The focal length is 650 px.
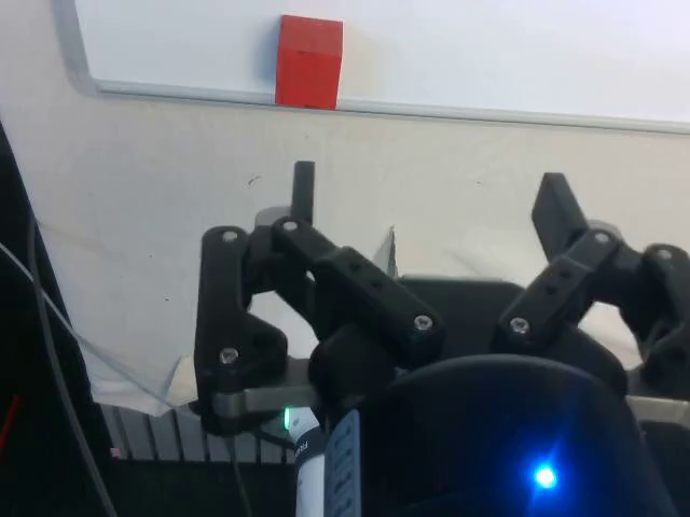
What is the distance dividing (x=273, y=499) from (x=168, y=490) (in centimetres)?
16.6

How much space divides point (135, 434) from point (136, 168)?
20.20 inches

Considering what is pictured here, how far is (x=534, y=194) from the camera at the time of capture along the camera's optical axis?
0.66 metres

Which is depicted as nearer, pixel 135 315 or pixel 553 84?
pixel 553 84

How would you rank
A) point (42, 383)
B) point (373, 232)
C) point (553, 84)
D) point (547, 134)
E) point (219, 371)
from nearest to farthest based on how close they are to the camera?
1. point (219, 371)
2. point (553, 84)
3. point (547, 134)
4. point (373, 232)
5. point (42, 383)

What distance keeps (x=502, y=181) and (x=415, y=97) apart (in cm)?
13.5

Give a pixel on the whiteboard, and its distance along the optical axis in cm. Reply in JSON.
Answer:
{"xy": [485, 43], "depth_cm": 54.5}

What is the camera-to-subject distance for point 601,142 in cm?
62.2

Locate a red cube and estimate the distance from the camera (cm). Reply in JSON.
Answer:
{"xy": [311, 60], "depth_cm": 49.3}

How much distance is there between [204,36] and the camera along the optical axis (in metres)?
0.53

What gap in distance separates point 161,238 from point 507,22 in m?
0.41

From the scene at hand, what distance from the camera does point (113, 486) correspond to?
103.6 centimetres

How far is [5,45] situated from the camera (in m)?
0.54

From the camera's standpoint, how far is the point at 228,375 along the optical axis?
13.9 cm

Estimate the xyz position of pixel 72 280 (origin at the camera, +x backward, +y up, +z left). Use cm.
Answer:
(-74.8, -1.2, 31.1)

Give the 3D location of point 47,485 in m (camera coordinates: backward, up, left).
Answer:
(-1.066, -0.347, 0.482)

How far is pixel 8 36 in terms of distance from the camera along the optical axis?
534 mm

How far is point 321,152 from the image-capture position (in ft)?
2.05

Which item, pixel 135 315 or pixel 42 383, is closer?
pixel 135 315
